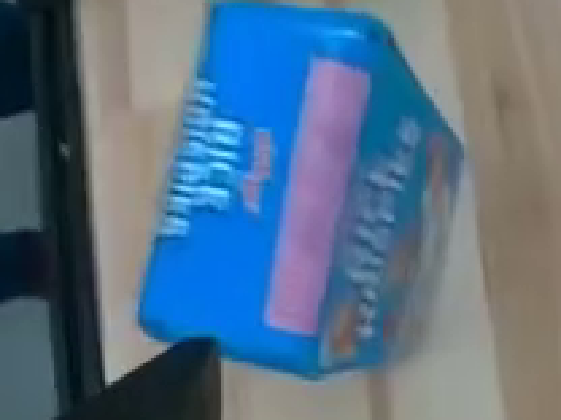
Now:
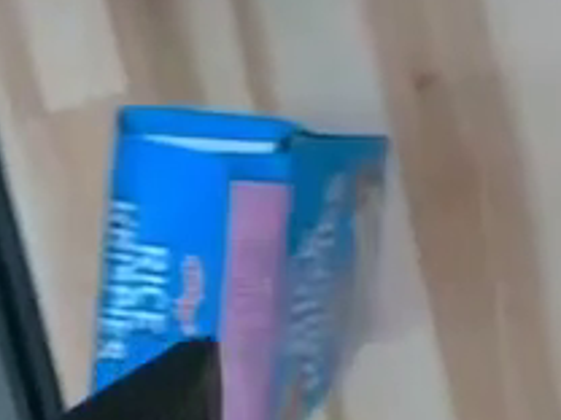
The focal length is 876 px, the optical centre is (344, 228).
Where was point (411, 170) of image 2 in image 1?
[483, 189]
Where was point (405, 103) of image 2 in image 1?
[485, 122]
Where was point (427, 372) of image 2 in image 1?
[482, 391]
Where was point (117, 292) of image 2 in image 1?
[187, 158]
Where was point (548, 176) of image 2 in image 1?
out of view
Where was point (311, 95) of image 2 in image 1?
hidden
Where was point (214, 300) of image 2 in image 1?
[281, 170]
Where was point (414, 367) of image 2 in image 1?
[468, 384]
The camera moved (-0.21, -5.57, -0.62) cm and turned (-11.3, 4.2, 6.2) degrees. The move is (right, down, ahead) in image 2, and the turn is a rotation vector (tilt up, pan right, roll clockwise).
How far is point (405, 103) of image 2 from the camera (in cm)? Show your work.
In image 1: (485, 122)
Lens distortion: small
With the camera's turn undone = (485, 122) rotated by (11.3, -4.2, -6.2) degrees = (402, -70)
Shift in y = -70 - 103 = -173 px
Pixels from centre = -70 - 228 = -298 px
Depth = (focal length × move down - pixels from centre × move ahead) / shift = (876 × (-5.57) - (-298) × (-0.62)) / (-173) = (-4879.32 - 184.76) / (-173) = -5064.08 / (-173) = 29.3 cm
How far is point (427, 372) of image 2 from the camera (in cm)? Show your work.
In image 1: (482, 391)
Lens distortion: small
With the camera's turn undone = (482, 391) rotated by (11.3, -4.2, -6.2) degrees = (422, 204)
Shift in y = 204 - 372 = -168 px
Pixels from centre = 204 - 228 = -24 px
Depth = (focal length × move down - pixels from centre × move ahead) / shift = (876 × (-5.57) - (-24) × (-0.62)) / (-168) = (-4879.32 - 14.88) / (-168) = -4894.2 / (-168) = 29.1 cm
